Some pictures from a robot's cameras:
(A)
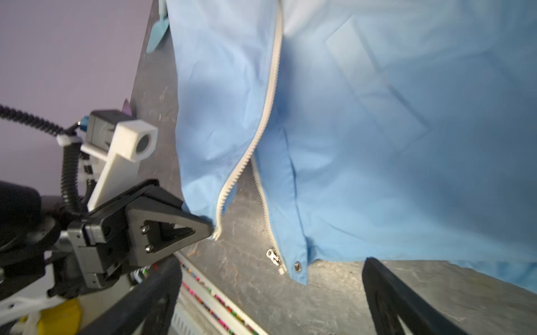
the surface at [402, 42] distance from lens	0.183 m
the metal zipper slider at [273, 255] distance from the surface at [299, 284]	0.051 m
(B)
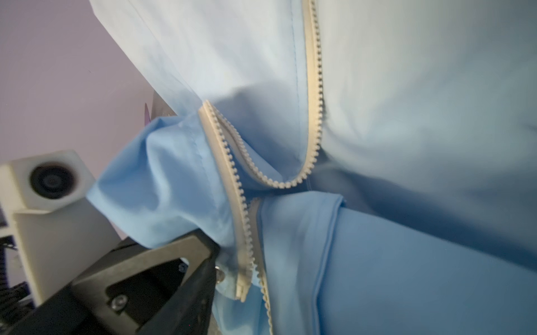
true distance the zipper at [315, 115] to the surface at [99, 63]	0.603 m
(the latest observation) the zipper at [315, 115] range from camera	0.101 m
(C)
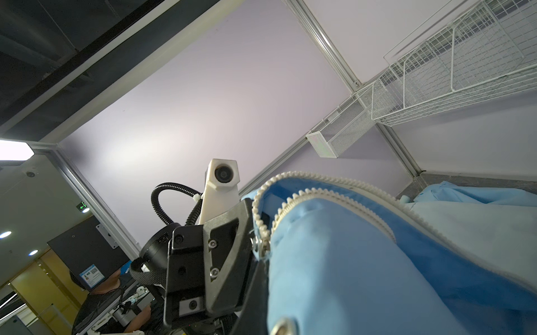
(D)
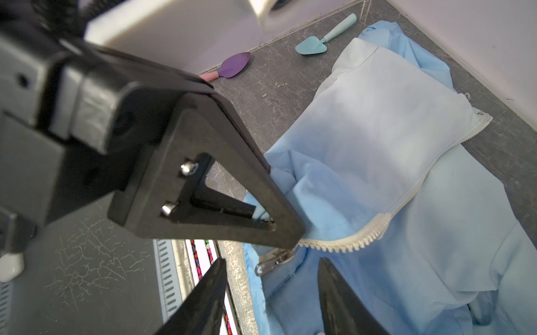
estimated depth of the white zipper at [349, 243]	0.098 m
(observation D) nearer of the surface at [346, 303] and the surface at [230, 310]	The surface at [346, 303]
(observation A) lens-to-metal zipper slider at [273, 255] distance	0.283 m
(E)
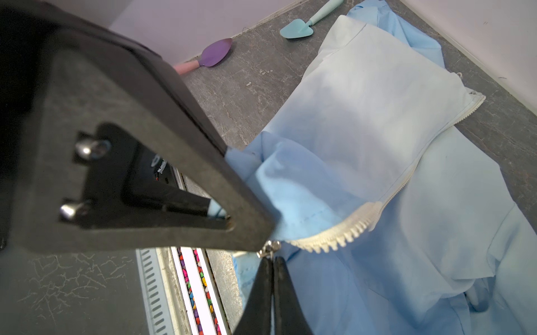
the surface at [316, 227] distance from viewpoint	0.076 m
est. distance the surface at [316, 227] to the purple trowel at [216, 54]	0.572 m
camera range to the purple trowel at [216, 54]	0.526 m
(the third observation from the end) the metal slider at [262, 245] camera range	0.108 m
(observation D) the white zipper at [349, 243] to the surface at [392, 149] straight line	0.310 m
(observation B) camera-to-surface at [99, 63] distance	0.460 m
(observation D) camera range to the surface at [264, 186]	0.087 m
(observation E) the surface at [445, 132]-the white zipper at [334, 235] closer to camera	The white zipper at [334, 235]
